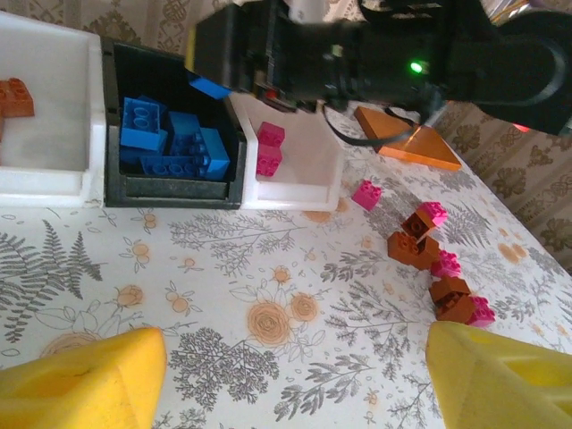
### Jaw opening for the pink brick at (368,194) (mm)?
roughly 30mm

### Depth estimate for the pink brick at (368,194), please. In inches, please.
18.7in, roughly.

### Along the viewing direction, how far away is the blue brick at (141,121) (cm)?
I'd estimate 32.1cm.

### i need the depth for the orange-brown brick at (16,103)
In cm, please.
32.3cm, roughly.

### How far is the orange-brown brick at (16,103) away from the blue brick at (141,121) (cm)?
Close to 12.0cm.

